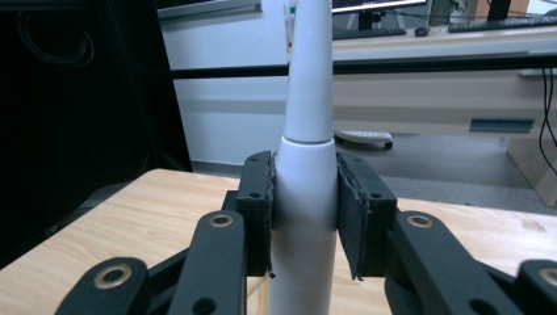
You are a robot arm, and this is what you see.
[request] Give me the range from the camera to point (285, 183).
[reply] 9.1 centimetres.
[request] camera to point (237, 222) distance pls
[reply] 7.0 centimetres.
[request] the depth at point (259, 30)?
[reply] 131.8 centimetres.
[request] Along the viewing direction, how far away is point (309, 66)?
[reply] 8.3 centimetres.
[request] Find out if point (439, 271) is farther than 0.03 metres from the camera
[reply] Yes.
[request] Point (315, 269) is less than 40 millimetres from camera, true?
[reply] No.
